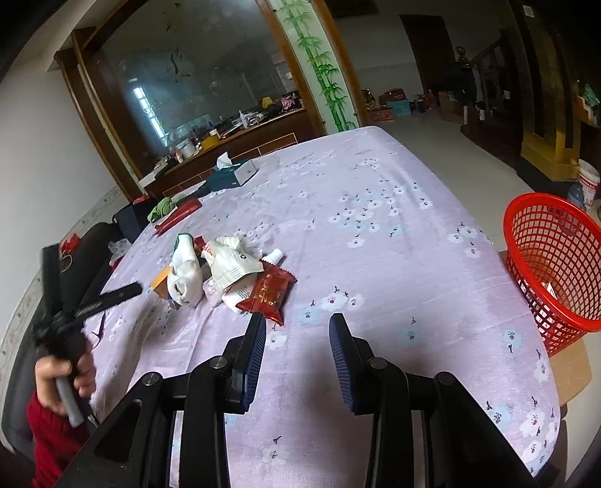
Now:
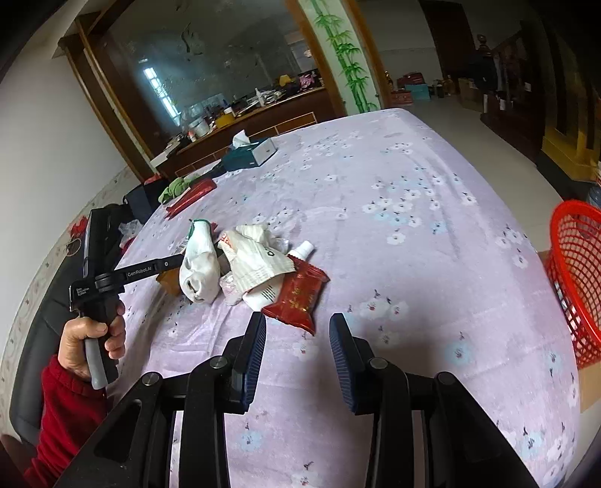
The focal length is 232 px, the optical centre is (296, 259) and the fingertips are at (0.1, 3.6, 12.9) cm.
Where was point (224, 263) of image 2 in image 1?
[206, 271]
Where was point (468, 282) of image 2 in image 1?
[419, 275]
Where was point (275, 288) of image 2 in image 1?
[248, 288]
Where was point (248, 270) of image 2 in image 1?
[225, 271]
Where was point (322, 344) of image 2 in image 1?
[289, 334]
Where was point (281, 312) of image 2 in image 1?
[252, 306]
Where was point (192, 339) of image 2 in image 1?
[178, 338]
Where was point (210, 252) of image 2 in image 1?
[193, 260]
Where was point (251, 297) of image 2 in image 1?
[229, 296]
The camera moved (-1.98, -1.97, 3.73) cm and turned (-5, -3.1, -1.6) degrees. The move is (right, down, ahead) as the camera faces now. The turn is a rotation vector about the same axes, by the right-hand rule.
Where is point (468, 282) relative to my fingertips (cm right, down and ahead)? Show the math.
Match in image 1: (419, 275)
Lens distortion: too large to triangulate
Depth ~ 16.6 cm
Right of the camera ~ 15.6 cm
Down from the camera ~ 2.1 cm
Offset = (right, down, depth) - fingertips = (15.6, 2.1, 16.6) - (0.1, 3.6, 12.9) = (15.5, -1.5, 3.7) cm
If I closed now, would that point be between the fingertips? no
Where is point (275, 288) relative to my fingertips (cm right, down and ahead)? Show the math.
Match in image 1: (248, 288)
Lens distortion: small
Without the rotation = (248, 288) rotated by (5, 3.1, 1.6) degrees = (261, 266)
Shift in y = 266 - 288 = -22 px
Pixels from centre = 266 - 259 = 7 px
Depth = (focal length * move down - pixels from centre * move ahead) / shift = (232 * (-1.97) - 7 * 3.73) / (-22) = (-457.04 - 26.11) / (-22) = -483.15 / (-22) = 22.0 cm
Right of the camera = (x - centre x) * depth / focal length = (275 - 296) * 22.0 / 232 = -2.0 cm
Down from the camera = (y - centre y) * depth / focal length = (288 - 259) * 22.0 / 232 = 2.8 cm
Offset = (right, down, depth) - fingertips = (-2.0, 2.8, 22.0) - (0.1, 3.6, 12.9) = (-2.1, -0.8, 9.1) cm
If I closed now, would that point be between the fingertips? no
